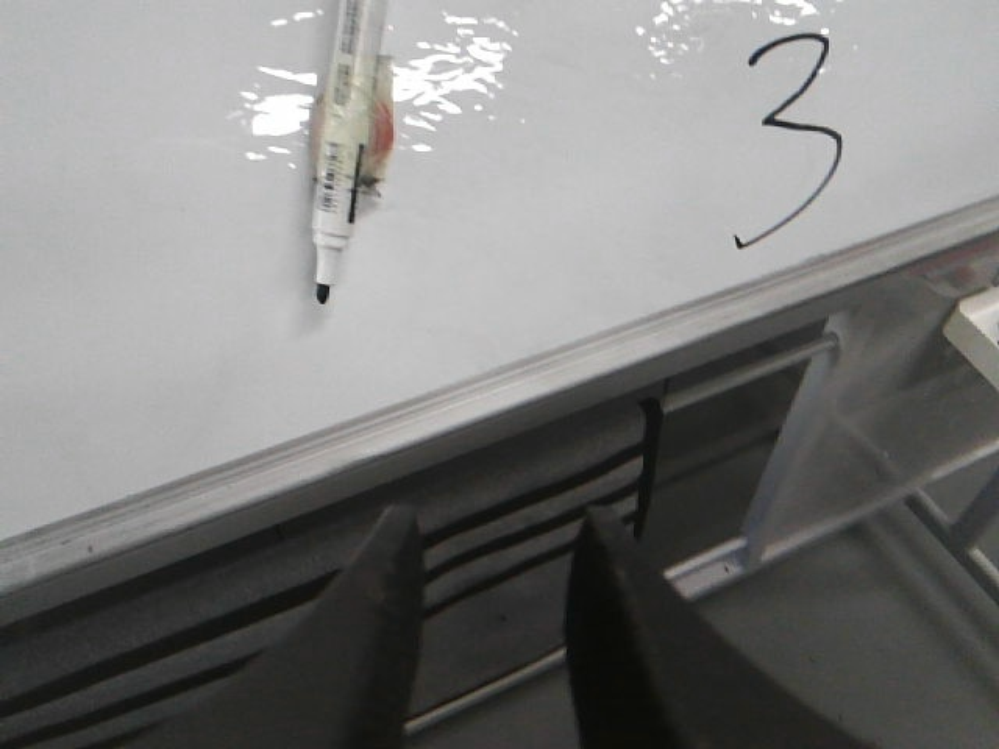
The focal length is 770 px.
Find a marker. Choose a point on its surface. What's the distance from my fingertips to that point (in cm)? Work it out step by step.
Where the fingertips would meet: pixel (497, 562), depth: about 11.6 cm
Marker: pixel (348, 94), depth: about 27.3 cm
Forward = object depth - fingertip depth = 27.3 - 11.6 = 15.7 cm
Right of the fingertips: about -5.3 cm
Down from the fingertips: about -12.1 cm
Distance = sqrt(forward^2 + right^2 + down^2) = sqrt(15.7^2 + (-5.3)^2 + (-12.1)^2) = 20.5 cm
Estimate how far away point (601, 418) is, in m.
0.45
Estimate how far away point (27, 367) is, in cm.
26.7
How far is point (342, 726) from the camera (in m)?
0.06
